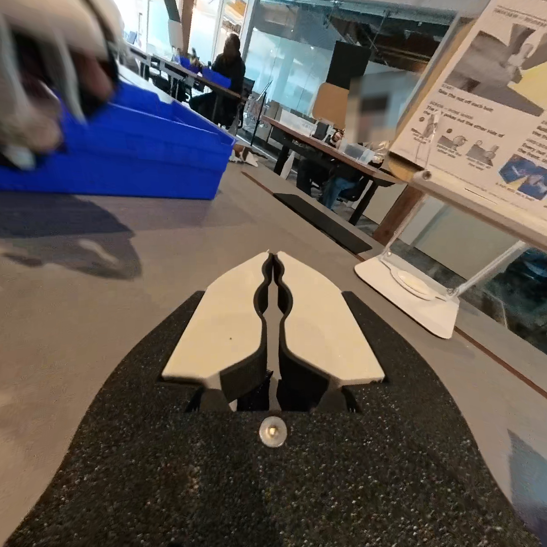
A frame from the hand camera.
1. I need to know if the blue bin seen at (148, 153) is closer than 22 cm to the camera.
no
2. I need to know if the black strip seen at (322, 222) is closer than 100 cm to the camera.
yes
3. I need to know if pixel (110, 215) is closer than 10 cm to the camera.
no
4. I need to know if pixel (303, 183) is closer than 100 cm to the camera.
no
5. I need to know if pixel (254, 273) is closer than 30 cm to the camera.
yes
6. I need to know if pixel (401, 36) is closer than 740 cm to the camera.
yes
